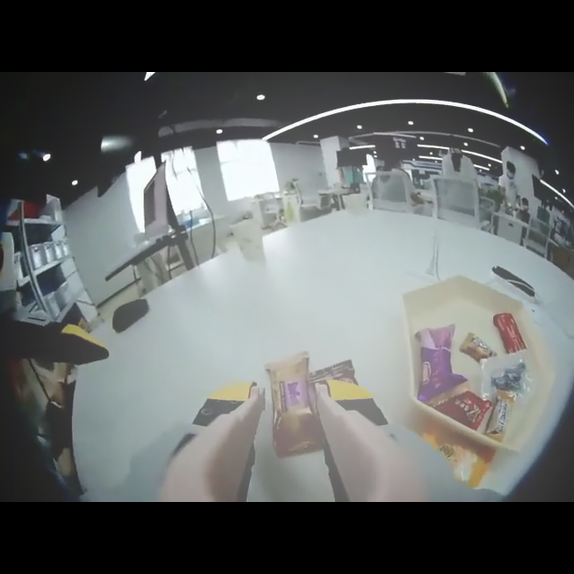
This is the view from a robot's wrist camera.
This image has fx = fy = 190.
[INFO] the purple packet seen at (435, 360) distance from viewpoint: 107 mm
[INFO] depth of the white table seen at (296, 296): 261 mm
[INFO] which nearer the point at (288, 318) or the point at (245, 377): The point at (245, 377)
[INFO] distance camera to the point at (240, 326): 225 mm
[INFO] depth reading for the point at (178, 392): 148 mm
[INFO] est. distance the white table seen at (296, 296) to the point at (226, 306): 105 mm
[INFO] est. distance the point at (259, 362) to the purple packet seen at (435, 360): 156 mm
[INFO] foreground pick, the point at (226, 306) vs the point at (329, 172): The point at (226, 306)
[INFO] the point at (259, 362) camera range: 173 mm
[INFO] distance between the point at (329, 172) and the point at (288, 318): 6493 mm
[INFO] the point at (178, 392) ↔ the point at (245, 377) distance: 74 mm
